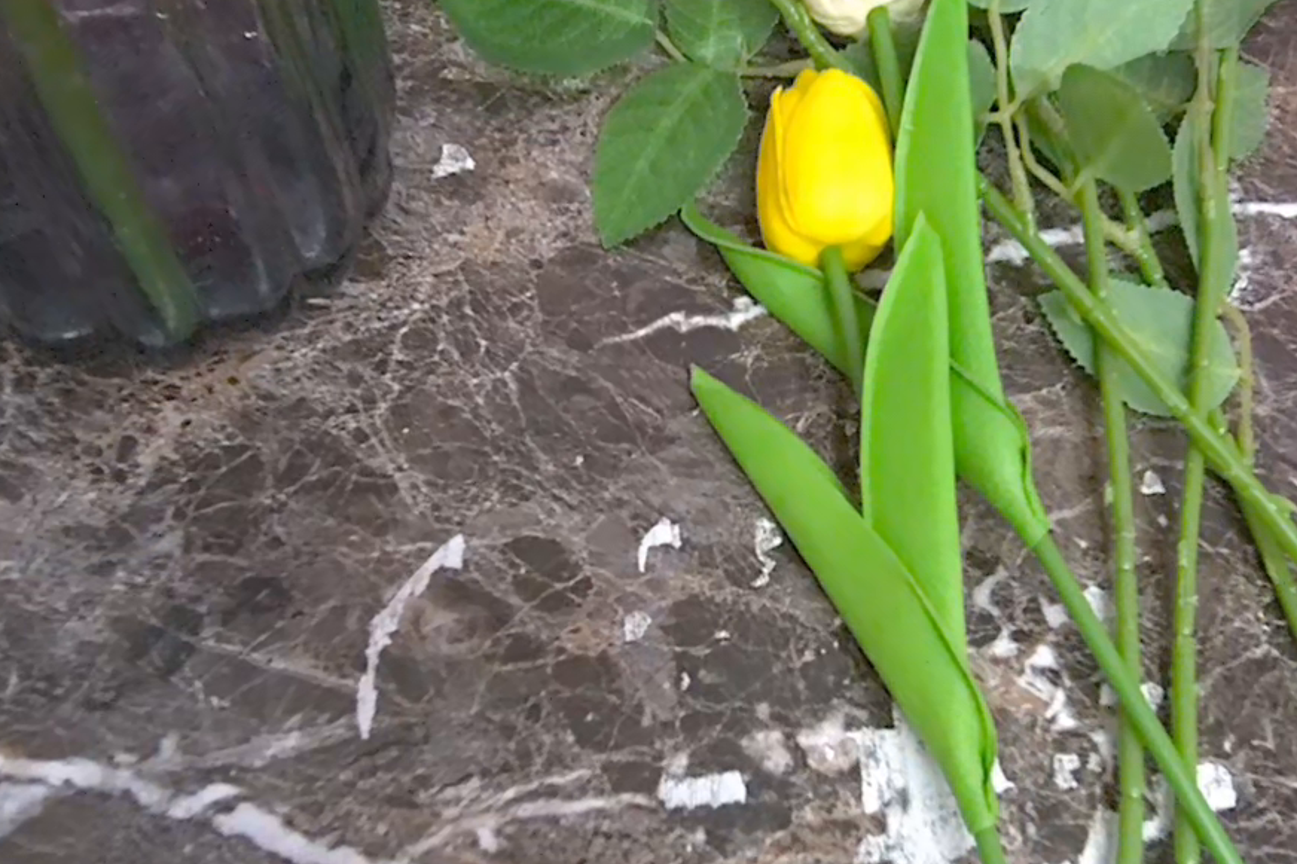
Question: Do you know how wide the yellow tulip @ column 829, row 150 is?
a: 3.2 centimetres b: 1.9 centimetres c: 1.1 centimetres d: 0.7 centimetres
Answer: a

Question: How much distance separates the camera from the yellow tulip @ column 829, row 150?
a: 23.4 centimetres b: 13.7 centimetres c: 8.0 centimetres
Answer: a

